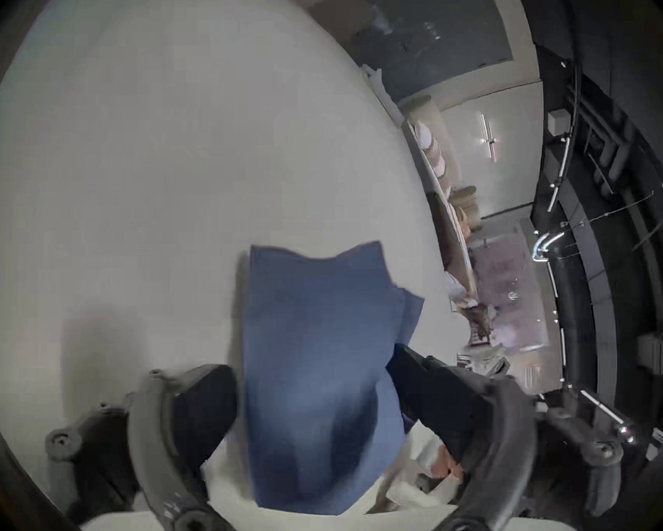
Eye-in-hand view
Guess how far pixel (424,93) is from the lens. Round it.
about 214 centimetres

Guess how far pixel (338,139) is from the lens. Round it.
about 29 centimetres

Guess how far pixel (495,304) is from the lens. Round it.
about 598 centimetres

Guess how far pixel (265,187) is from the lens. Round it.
about 15 centimetres

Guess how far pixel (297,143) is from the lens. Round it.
about 20 centimetres

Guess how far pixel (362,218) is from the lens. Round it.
about 28 centimetres

